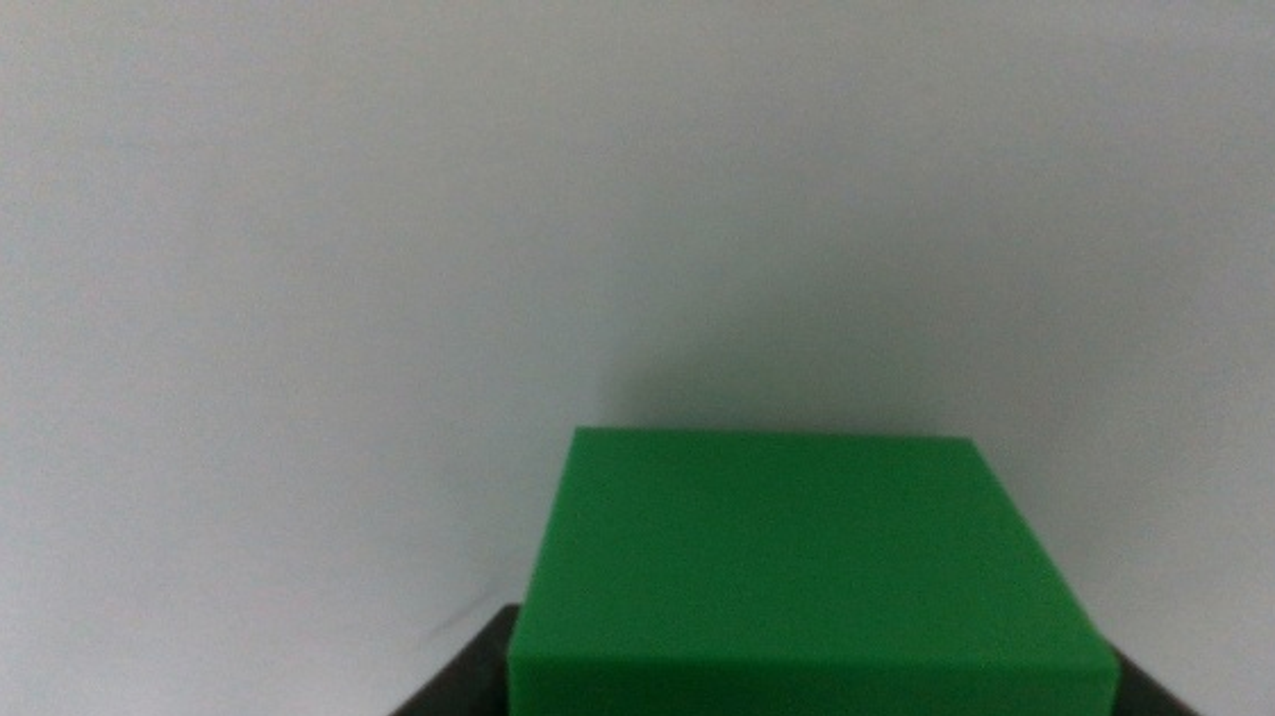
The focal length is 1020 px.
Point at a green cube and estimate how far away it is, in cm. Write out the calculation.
Location: (810, 598)
Edge pixels: (517, 622), (1092, 622)
Span in pixels = 1092 - 517 = 575 px
Physical span ≈ 5.1 cm
Distance from the camera = focal length · physical span / span in pixels = 1020 · 5.1 / 575 = 9.0 cm
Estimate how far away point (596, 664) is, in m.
0.082
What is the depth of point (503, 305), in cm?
12.5
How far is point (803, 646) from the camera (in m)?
0.084
